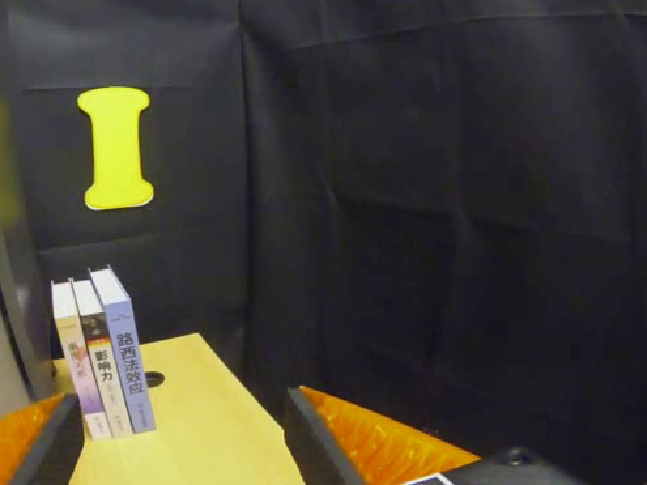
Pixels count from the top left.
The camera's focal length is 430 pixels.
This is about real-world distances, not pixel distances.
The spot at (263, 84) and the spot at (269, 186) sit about 294 mm from each other.
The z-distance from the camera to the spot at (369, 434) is 114 mm.
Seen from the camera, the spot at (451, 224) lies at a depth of 731 mm.
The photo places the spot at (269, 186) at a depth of 1035 mm.
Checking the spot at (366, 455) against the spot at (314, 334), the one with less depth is the spot at (366, 455).
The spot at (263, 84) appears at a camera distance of 971 mm.
